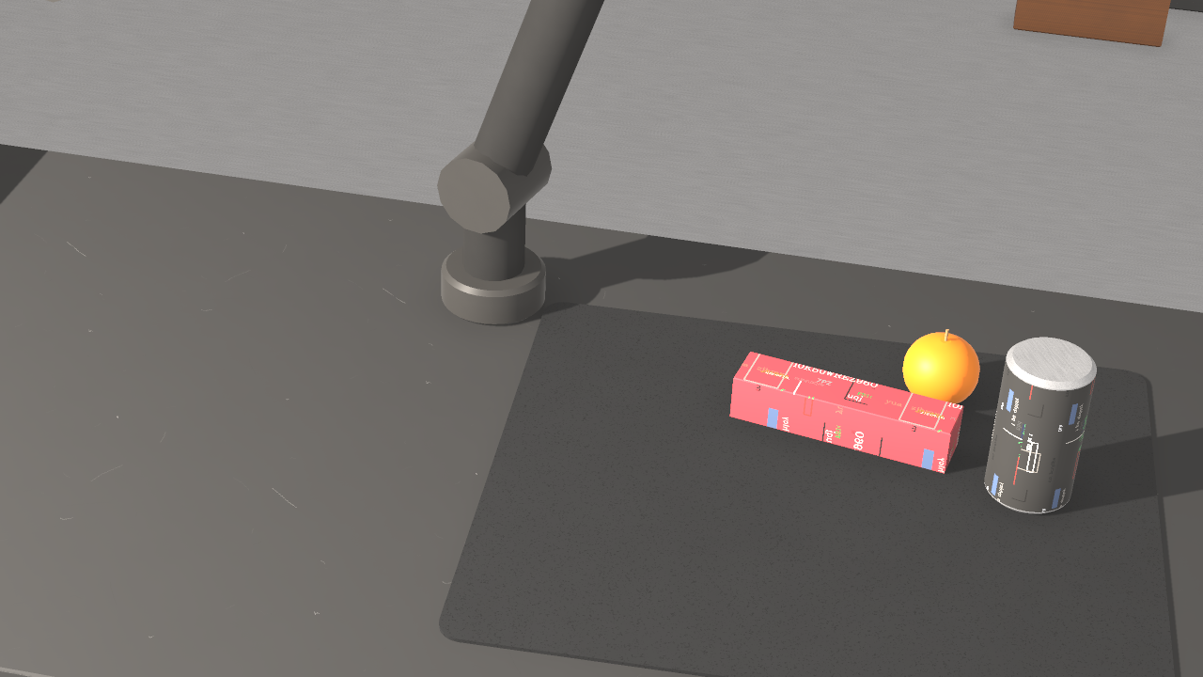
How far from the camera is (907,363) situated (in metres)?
1.69

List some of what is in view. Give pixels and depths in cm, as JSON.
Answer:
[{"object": "box", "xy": [847, 412], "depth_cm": 163.6}]

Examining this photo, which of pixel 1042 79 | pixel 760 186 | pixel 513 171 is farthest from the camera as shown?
pixel 1042 79

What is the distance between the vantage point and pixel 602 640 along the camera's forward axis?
145.7 cm

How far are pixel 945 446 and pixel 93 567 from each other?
2.101 ft

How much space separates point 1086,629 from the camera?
4.879 feet

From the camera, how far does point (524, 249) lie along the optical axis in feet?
5.87

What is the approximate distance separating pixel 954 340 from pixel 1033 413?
0.516 feet

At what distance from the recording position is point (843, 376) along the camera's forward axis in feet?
5.47

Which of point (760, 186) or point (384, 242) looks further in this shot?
point (760, 186)

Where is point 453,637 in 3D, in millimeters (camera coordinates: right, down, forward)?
(-102, 206, 1454)

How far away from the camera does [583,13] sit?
5.287 ft

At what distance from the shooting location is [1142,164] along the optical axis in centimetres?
375.2

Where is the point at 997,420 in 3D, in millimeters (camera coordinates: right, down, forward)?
(296, 61, 1577)

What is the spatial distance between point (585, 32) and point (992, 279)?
1894 millimetres

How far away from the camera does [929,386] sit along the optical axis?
5.500 ft

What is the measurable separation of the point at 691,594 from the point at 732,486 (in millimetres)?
132

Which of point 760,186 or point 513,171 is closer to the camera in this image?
point 513,171
